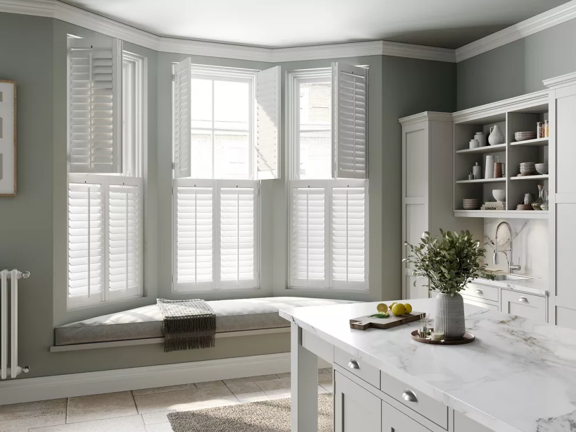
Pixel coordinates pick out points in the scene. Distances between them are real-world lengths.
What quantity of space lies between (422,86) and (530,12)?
3.78 ft

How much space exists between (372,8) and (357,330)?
8.68ft

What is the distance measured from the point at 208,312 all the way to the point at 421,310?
198 cm

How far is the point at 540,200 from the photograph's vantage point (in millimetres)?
3703

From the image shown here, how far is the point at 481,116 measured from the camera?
4106mm

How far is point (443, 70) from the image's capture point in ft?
16.1

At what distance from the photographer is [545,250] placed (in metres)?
3.86

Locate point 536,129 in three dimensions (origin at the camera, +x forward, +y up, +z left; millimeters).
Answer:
(3856, 649, -1860)

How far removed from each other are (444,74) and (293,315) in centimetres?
332

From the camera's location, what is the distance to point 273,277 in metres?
4.83

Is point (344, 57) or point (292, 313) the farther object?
point (344, 57)

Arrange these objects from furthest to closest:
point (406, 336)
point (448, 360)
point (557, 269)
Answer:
point (557, 269), point (406, 336), point (448, 360)

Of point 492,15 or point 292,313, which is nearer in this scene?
point 292,313

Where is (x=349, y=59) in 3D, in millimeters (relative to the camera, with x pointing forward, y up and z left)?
(4761, 1449, -568)

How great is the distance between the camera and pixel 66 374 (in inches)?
149

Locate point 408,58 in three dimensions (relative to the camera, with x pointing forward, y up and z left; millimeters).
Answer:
(4779, 1459, -1119)

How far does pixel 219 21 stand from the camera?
413cm

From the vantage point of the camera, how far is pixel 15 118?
3.61 meters

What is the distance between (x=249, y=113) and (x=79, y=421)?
2.92m

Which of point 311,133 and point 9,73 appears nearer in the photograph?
point 9,73

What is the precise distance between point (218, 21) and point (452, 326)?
10.3 ft

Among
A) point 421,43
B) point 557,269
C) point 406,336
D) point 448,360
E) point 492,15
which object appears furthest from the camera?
point 421,43

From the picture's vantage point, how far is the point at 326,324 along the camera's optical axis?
2.33 m
